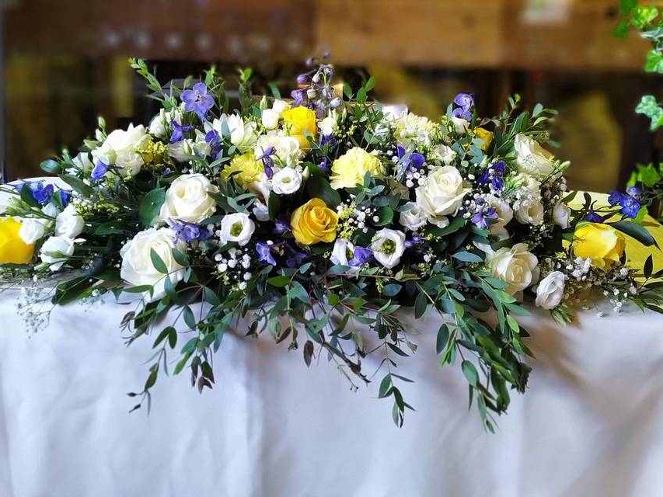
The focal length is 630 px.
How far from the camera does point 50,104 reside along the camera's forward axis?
2.93 m

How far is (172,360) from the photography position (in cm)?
79

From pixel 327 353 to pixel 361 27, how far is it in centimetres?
230

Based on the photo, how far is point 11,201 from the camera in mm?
815

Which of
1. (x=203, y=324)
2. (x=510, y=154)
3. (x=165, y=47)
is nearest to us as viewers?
(x=203, y=324)

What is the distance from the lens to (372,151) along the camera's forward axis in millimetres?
840

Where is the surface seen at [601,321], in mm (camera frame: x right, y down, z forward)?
(349, 94, 817)

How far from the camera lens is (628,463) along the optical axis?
0.85 m

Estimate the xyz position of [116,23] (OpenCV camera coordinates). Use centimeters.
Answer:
(-92, -97, 273)

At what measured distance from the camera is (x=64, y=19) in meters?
2.71

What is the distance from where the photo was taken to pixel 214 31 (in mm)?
2778

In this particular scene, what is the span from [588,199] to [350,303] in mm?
419

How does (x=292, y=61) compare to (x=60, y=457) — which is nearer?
(x=60, y=457)

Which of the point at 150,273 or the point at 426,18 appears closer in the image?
the point at 150,273

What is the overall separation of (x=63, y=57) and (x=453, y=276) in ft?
8.42

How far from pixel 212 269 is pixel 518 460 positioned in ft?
1.54

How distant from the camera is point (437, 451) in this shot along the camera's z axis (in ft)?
2.69

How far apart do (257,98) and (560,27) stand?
2315 millimetres

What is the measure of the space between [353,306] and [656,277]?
1.56ft

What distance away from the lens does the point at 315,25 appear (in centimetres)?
280

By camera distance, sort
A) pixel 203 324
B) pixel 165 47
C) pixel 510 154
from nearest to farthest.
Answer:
1. pixel 203 324
2. pixel 510 154
3. pixel 165 47

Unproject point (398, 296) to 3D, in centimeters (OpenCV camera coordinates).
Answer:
(9, 6, 82)
